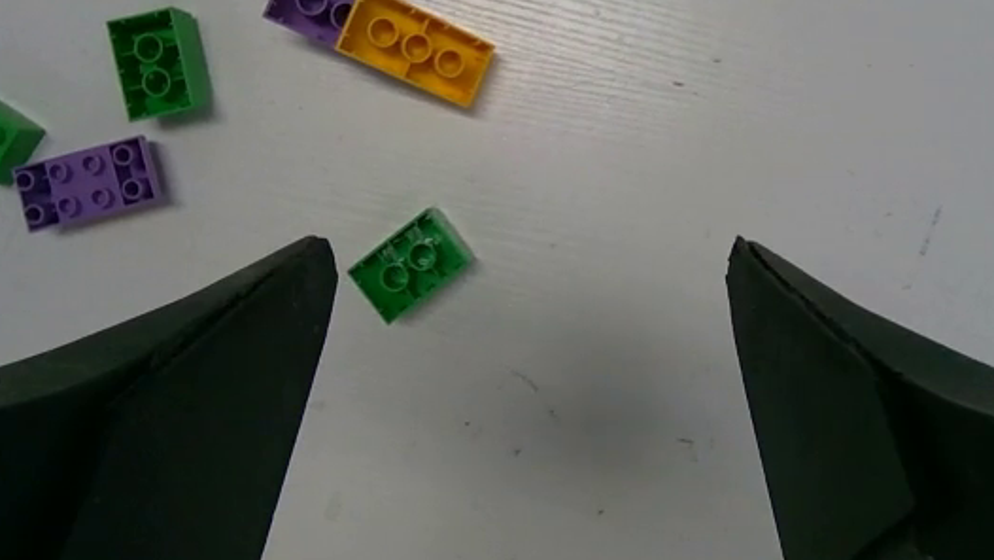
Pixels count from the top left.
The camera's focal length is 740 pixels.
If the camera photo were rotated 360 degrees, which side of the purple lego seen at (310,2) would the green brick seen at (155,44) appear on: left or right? left
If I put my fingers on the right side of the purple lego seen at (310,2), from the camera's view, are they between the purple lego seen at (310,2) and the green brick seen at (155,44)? no
